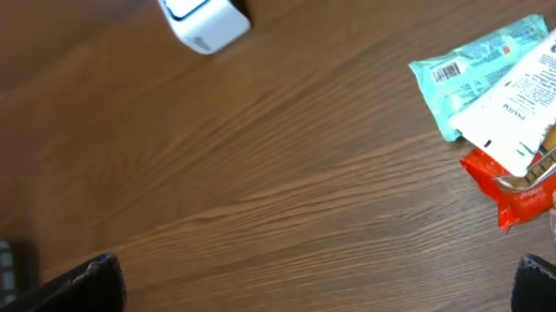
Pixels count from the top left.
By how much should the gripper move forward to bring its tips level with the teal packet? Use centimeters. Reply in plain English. 29.0 cm along the approach axis.
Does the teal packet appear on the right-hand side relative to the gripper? Yes
